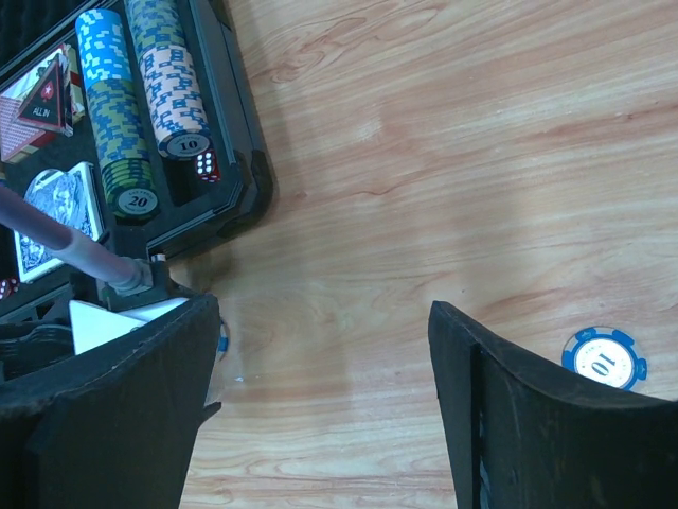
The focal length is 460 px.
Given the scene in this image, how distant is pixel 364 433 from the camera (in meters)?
0.29

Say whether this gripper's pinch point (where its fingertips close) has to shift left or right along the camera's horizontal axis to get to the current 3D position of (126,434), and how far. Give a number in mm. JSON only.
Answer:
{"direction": "left", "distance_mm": 36}

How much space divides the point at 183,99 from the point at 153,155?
47 millimetres

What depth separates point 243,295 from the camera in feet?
1.11

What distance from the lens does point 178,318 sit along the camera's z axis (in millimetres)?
121

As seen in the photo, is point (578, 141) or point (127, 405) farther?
point (578, 141)

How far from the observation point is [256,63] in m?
0.36

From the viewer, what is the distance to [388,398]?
288 mm

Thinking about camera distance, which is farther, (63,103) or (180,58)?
(63,103)

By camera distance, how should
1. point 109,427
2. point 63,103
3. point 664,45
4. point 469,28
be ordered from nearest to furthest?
1. point 109,427
2. point 664,45
3. point 469,28
4. point 63,103

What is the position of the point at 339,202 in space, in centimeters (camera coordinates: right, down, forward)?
(0.1, -3.6, 31.6)

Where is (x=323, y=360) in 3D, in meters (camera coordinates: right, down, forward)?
(-0.010, 0.071, 0.308)

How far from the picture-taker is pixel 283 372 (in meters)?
0.32

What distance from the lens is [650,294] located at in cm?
23.8

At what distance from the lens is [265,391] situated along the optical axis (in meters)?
0.32

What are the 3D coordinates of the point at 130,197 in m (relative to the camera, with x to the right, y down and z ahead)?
(-0.146, -0.040, 0.318)

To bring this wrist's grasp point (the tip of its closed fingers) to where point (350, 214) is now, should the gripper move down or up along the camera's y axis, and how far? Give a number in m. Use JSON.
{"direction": "up", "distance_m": 0.044}

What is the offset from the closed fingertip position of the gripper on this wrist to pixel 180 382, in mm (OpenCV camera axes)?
(-35, 16, -33)

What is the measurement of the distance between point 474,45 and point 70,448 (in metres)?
0.30

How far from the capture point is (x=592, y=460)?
53 mm

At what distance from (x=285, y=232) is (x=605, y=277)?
0.20 metres

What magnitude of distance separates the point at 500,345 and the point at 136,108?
1.035ft

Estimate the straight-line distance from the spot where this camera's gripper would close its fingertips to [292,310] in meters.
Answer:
0.18

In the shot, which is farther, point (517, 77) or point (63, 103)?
point (63, 103)

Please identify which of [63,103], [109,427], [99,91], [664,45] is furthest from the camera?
[63,103]

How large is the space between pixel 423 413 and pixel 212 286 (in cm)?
18.1

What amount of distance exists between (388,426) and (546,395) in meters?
0.23
